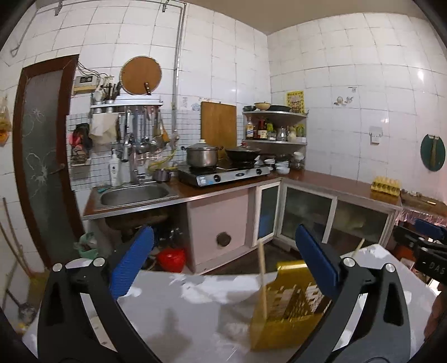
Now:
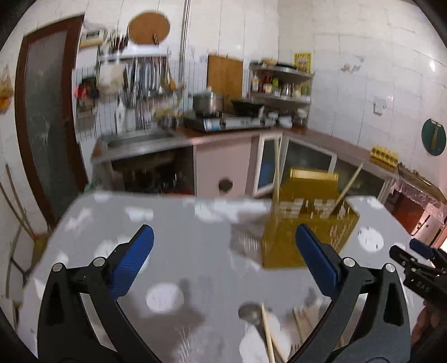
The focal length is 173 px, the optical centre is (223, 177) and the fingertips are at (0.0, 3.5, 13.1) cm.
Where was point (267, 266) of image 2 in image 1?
[255, 350]
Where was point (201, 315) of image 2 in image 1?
out of view
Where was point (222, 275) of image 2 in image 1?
[208, 358]
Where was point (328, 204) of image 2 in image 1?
[318, 295]
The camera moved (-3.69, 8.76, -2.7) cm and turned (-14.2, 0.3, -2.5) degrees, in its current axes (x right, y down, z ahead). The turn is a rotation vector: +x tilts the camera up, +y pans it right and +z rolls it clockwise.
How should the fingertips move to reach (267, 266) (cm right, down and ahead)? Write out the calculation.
Same point in image 1: (255, 350)
Lens distortion: too large to triangulate
Estimated depth: about 27.6 cm
Right of the camera: about 8.0 cm
Down from the camera: about 16.0 cm
From the fingertips = (right, down, depth) - fingertips = (8.0, 16.0, 27.6) - (0.0, 3.5, 13.1) = (8.0, 12.5, 14.5) cm
If I closed now, would that point be between the fingertips? no
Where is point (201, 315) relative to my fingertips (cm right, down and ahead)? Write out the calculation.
Same point in image 1: out of view, so can't triangulate
Estimated depth: about 19.5 cm
Right of the camera: about -3.3 cm
Down from the camera: about 20.6 cm
From the fingertips = (right, down, depth) - fingertips = (-3.3, 20.6, 19.5) - (0.0, 3.5, 13.1) = (-3.3, 17.1, 6.4) cm
If I closed now, would that point be between the fingertips? no
